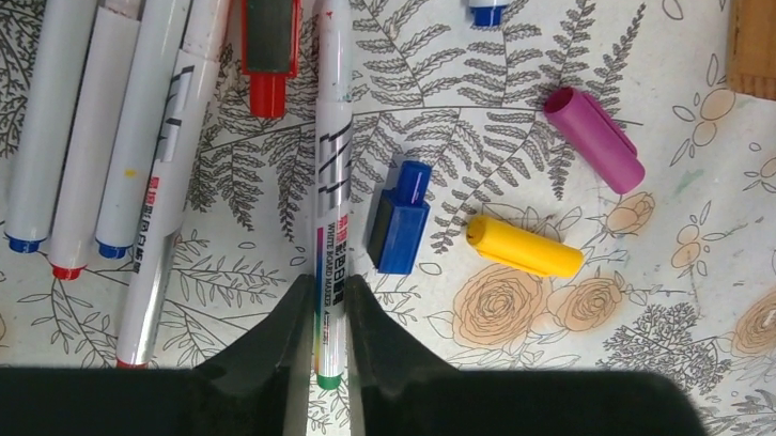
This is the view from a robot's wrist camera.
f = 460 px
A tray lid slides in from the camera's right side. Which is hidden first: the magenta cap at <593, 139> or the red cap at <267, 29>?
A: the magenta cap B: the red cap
A
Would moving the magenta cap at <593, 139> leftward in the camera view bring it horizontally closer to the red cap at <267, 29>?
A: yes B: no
A
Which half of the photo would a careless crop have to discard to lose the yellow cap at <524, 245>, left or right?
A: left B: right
B
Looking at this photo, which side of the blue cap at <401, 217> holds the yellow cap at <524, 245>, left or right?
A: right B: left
A
